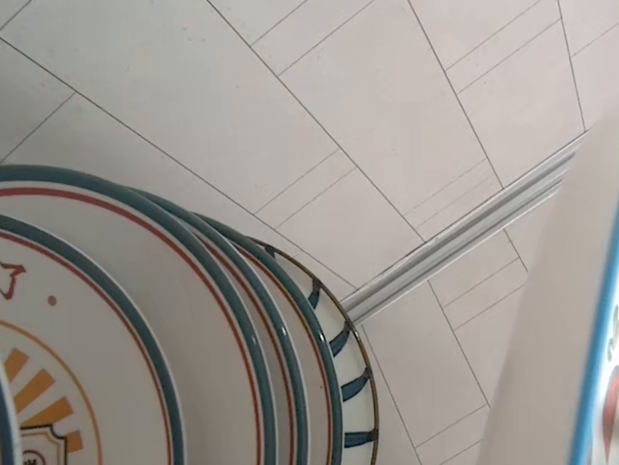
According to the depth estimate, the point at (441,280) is 834 mm from the camera.
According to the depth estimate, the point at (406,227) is 797 mm from the camera.
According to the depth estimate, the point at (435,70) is 620 mm from the camera.
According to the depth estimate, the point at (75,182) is 255 mm from the camera.
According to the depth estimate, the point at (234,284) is 234 mm from the camera.
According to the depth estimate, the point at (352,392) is 293 mm from the camera.
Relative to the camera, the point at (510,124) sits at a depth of 712 mm.
